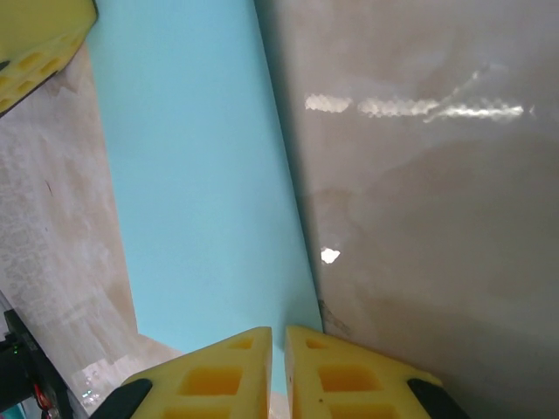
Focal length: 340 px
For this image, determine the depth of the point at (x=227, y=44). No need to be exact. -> roughly 8 centimetres
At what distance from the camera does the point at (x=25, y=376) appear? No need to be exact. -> roughly 38 centimetres
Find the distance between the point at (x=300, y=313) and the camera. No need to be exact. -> roughly 9 centimetres
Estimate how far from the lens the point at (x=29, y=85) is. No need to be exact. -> roughly 11 centimetres
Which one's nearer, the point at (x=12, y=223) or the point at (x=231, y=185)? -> the point at (x=231, y=185)
